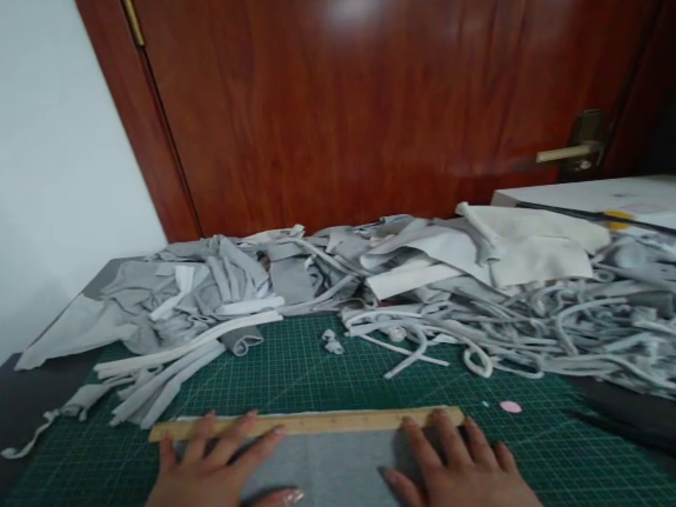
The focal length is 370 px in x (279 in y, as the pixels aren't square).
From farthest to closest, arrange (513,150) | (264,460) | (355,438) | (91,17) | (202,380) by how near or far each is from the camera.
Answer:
(513,150)
(91,17)
(202,380)
(355,438)
(264,460)

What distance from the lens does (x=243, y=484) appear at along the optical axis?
12.55 inches

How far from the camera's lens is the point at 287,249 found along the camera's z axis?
686mm

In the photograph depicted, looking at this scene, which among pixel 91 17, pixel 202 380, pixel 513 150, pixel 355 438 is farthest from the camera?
pixel 513 150

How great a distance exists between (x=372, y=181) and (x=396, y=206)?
0.103 metres

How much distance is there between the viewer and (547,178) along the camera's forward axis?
943 millimetres

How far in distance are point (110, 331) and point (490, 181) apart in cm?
87.9

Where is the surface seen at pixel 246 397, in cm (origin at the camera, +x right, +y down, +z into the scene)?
(-10.8, 22.8, 42.7)

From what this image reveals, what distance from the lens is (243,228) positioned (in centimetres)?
87.8

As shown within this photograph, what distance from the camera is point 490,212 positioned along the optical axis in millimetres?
650

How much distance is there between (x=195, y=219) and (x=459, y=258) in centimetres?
58.3

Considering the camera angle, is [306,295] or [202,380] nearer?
[202,380]

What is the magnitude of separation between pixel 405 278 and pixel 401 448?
0.274 meters

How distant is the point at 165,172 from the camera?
0.758m

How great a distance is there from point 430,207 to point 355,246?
1.107 ft

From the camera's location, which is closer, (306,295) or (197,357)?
(197,357)

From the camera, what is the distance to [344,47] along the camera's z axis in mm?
709

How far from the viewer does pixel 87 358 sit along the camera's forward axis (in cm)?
47.9

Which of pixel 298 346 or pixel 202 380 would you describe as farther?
pixel 298 346

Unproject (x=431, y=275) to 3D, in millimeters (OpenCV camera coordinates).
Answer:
(127, 42, 561)

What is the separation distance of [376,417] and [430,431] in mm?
55

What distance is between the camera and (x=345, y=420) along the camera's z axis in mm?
402

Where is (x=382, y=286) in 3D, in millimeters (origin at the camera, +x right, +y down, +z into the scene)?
(61, 63, 562)
